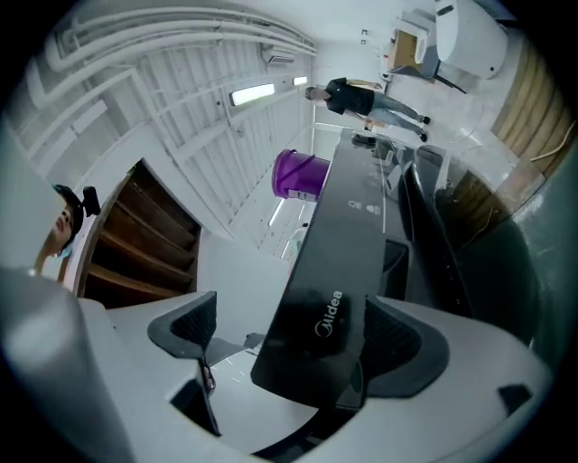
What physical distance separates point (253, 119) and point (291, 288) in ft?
10.186

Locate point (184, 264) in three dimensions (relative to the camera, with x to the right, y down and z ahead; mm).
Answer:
(-1305, 403, 1447)

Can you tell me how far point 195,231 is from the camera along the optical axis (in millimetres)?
1797

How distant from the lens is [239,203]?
2.772 metres

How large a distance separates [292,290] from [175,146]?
78.58 inches

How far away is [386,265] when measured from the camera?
139mm

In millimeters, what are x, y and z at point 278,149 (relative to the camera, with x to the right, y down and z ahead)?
(-302, -2322, 3513)

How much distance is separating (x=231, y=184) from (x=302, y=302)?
8.697 feet

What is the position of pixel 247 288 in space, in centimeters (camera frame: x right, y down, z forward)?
(-49.5, 66.4, 150.2)

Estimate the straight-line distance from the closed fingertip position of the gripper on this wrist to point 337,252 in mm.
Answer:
77

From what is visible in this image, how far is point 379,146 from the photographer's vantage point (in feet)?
0.824

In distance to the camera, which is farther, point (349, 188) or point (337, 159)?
point (337, 159)

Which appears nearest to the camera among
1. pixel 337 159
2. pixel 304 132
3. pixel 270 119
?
pixel 337 159

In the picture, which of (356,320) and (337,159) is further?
(337,159)

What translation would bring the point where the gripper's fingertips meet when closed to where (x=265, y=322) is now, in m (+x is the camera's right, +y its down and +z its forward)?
(-0.244, 0.916, 1.205)

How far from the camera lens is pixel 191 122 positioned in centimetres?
121.3

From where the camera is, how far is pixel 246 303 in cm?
141.1

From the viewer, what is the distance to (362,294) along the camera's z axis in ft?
0.414

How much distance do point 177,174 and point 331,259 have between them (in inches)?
67.82

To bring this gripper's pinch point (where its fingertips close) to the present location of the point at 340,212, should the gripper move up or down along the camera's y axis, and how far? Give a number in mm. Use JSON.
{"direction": "up", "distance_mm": 78}

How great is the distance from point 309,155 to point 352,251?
13.13 inches

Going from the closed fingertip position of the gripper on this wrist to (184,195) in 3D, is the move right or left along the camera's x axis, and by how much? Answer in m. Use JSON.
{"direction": "left", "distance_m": 1.198}

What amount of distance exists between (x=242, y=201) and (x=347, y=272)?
118.12 inches

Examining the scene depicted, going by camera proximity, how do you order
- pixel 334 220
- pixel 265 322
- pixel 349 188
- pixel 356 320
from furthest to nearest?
pixel 265 322 → pixel 349 188 → pixel 334 220 → pixel 356 320

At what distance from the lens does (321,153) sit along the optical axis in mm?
5215

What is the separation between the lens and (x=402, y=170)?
205 millimetres

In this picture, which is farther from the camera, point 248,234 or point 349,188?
point 248,234
